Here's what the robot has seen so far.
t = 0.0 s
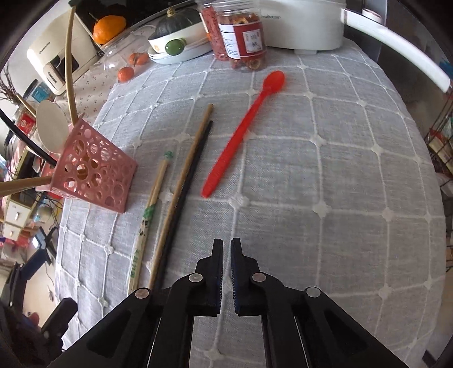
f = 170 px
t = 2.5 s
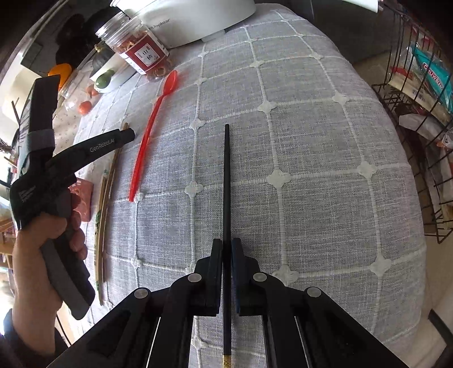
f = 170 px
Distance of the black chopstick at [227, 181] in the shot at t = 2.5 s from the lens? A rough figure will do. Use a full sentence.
In camera coordinates, the black chopstick at [227, 181] in the shot at t = 2.5 s has a depth of 135 mm.
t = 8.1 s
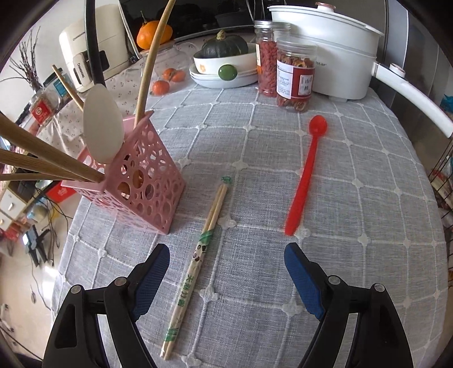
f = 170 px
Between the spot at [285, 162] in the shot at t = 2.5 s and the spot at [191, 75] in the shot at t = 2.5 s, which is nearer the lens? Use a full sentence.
Comparing how far the spot at [191, 75] in the shot at t = 2.5 s and the spot at [285, 162] in the shot at t = 2.5 s are from the camera, the nearer is the spot at [285, 162] in the shot at t = 2.5 s.
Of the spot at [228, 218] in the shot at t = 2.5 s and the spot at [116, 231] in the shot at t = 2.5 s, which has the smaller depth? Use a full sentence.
Between the spot at [116, 231] in the shot at t = 2.5 s and the spot at [228, 218] in the shot at t = 2.5 s, the nearer to the camera turns out to be the spot at [228, 218] in the shot at t = 2.5 s.
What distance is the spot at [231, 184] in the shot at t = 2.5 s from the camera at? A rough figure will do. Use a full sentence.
The z-distance from the camera to the spot at [231, 184] in the shot at t = 2.5 s is 136 mm.
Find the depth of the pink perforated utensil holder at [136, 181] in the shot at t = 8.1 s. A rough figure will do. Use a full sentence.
The z-distance from the camera to the pink perforated utensil holder at [136, 181] in the shot at t = 8.1 s is 120 mm.
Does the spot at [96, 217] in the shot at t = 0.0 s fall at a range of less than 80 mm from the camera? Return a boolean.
False
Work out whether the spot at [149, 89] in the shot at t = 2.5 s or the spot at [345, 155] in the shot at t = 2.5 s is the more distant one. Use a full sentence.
As for the spot at [149, 89] in the shot at t = 2.5 s and the spot at [345, 155] in the shot at t = 2.5 s, the farther away is the spot at [149, 89] in the shot at t = 2.5 s.
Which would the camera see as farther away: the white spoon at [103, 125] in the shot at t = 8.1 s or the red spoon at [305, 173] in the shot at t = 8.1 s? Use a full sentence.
Of the white spoon at [103, 125] in the shot at t = 8.1 s and the red spoon at [305, 173] in the shot at t = 8.1 s, the more remote from the camera is the red spoon.
